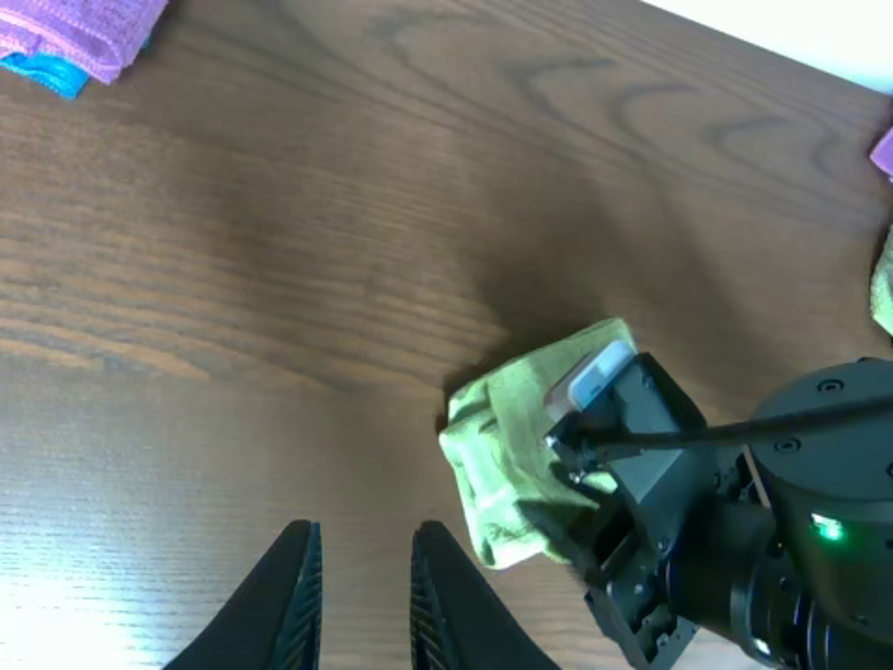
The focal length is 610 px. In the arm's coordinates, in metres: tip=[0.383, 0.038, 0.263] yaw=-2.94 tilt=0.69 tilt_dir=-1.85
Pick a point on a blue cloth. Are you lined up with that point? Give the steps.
Blue cloth: pixel (45, 67)
Spot straight below the gripper: (190, 456)
Gap right in the picture ≈ -0.090 m
Gap up in the picture ≈ 0.212 m
Picture right, in the arm's axes = (cos(yaw), sin(yaw)) = (cos(-2.94), sin(-2.94)) = (-0.980, -0.200)
Picture up, in the arm's axes = (-sin(yaw), cos(yaw)) = (0.200, -0.980)
Move = gap right * picture right + gap up * picture up = -0.090 * (-0.980, -0.200) + 0.212 * (0.200, -0.980) = (0.131, -0.190) m
New position = tip + move = (0.383, 0.038) + (0.131, -0.190) = (0.514, -0.152) m
Length of the move = sqrt(0.131^2 + (-0.190)^2) = 0.231 m
Lined up (within 0.02 m)? 0.231 >= 0.02, so no
